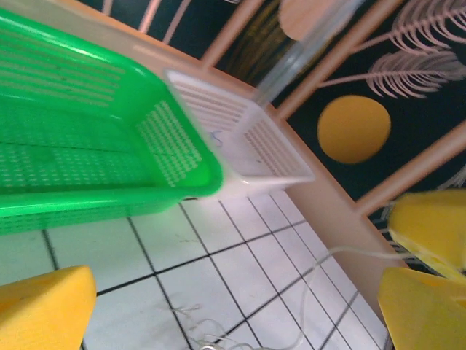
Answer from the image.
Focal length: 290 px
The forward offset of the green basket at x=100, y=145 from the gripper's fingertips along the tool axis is 32.2 cm.
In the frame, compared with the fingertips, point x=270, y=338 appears lower.
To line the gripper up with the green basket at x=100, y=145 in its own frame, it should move 19.3 cm left and 7.2 cm down.
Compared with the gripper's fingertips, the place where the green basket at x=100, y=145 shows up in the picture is higher.
